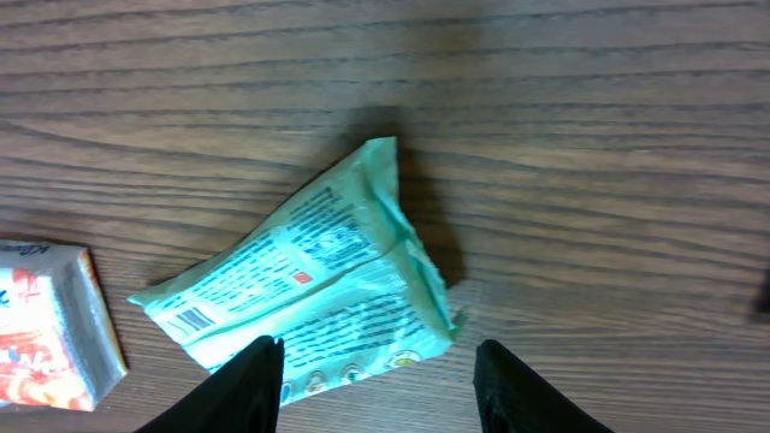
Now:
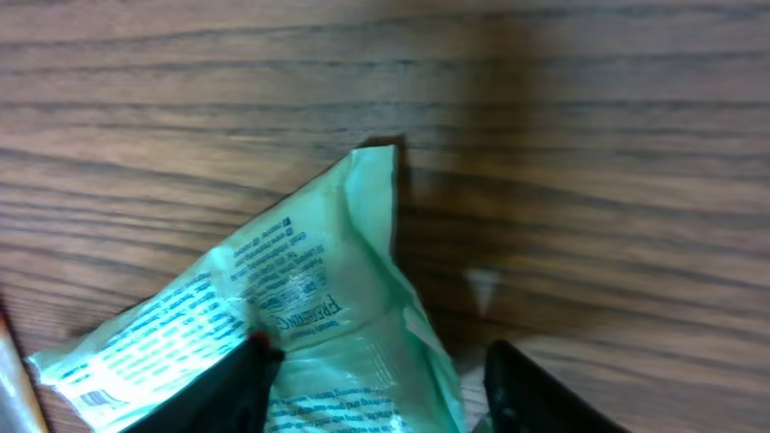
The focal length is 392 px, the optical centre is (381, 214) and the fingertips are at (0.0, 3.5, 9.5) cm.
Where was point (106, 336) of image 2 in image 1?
[193, 277]
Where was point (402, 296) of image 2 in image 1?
[404, 233]
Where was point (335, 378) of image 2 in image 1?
[365, 290]
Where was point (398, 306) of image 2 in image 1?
[403, 239]
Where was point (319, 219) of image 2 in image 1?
[350, 186]
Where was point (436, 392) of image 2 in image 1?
[429, 293]
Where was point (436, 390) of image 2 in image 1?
[429, 291]
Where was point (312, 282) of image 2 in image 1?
[343, 230]
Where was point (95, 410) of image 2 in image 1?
[182, 329]
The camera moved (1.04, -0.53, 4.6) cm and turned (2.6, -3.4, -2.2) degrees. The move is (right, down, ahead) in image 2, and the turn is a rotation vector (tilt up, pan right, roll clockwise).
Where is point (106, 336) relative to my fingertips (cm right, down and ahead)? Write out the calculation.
Match in image 1: (193, 277)
Lens distortion: small
Without the rotation = (193, 277) rotated by (-2.6, 3.4, 2.2) degrees = (217, 287)
Disparity in x = 217 - 106 = 111 px
Pixels from centre = 217 - 381 = -164 px
Depth = (focal length * move right - pixels from centre * move ahead) / disparity = (392 * 1.04 - (-164) * 4.6) / 111 = (407.68 - (-754.4)) / 111 = 1162.08 / 111 = 10.5 cm
Right of the camera = (x - centre x) * depth / focal length = (106 - 381) * 10.5 / 392 = -7.4 cm
Down from the camera = (y - centre y) * depth / focal length = (336 - 214) * 10.5 / 392 = 3.3 cm
Offset = (right, down, depth) - fingertips = (-7.4, 3.3, 10.5) - (0.0, 3.5, 9.5) = (-7.4, -0.2, 1.0) cm
Is that point where the fingertips would close? no
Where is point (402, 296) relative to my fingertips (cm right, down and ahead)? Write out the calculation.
Match in image 1: (404, 233)
Lens distortion: small
Without the rotation = (404, 233) rotated by (-2.6, 3.4, 2.2) degrees = (426, 252)
Disparity in y = 252 - 296 = -44 px
Pixels from centre = 252 - 214 = 38 px
Depth = (focal length * move down - pixels from centre * move ahead) / disparity = (392 * (-0.53) - 38 * 4.6) / (-44) = (-207.76 - 174.8) / (-44) = -382.56 / (-44) = 8.7 cm
Right of the camera = (x - centre x) * depth / focal length = (402 - 381) * 8.7 / 392 = 0.5 cm
Down from the camera = (y - centre y) * depth / focal length = (296 - 214) * 8.7 / 392 = 1.8 cm
Offset = (right, down, depth) - fingertips = (0.5, 1.8, 8.7) - (0.0, 3.5, 9.5) = (0.5, -1.7, -0.8) cm
Is that point where the fingertips would close? no
